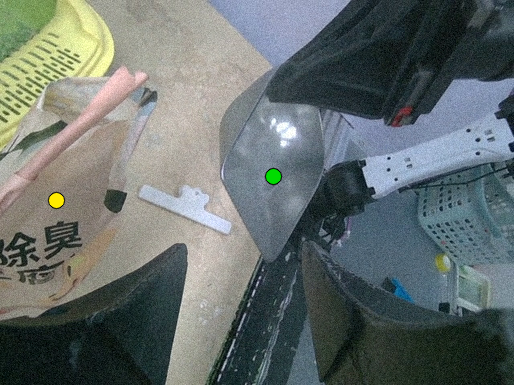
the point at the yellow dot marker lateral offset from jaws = left 11 centimetres
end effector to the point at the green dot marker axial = 7 centimetres
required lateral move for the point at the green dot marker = right
